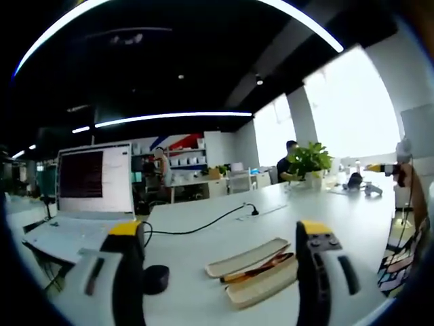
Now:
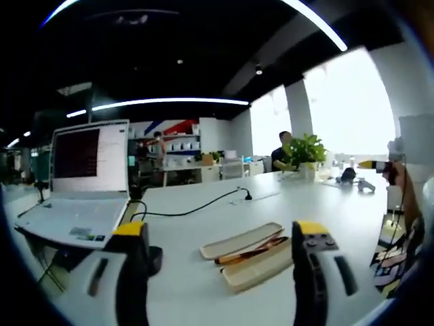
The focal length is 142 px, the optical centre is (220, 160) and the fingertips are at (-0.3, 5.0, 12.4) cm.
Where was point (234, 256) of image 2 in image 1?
[239, 274]
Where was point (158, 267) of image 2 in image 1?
[165, 285]
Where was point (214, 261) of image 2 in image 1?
[219, 279]
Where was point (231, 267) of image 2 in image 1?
[236, 285]
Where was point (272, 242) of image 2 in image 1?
[277, 259]
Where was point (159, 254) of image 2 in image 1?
[166, 272]
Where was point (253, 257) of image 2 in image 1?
[258, 274]
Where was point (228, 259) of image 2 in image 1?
[233, 278]
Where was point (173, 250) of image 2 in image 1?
[179, 269]
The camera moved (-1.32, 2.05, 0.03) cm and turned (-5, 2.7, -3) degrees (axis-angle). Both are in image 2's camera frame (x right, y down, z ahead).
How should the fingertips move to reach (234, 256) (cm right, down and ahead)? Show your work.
Same point in image 1: (239, 274)
Lens distortion: too large to triangulate
Depth ≈ 25.6 cm
Right of the camera ≈ 2.9 cm
Down from the camera ≈ 20.5 cm
From the fingertips = (right, down, depth) − fingertips = (2.9, 20.5, 25.6) − (-0.3, 5.0, 12.4) = (3.2, 15.5, 13.2) cm
Is that point where the fingertips would close? no
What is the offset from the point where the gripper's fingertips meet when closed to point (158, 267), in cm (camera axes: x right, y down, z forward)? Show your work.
Same point in image 1: (165, 285)
Lens distortion: too large to triangulate
Depth ≈ 20.9 cm
Right of the camera ≈ -12.9 cm
Down from the camera ≈ 22.0 cm
From the fingertips = (right, down, depth) − fingertips = (-12.9, 22.0, 20.9) − (-0.3, 5.0, 12.4) = (-12.6, 17.0, 8.5) cm
Is that point where the fingertips would close? no
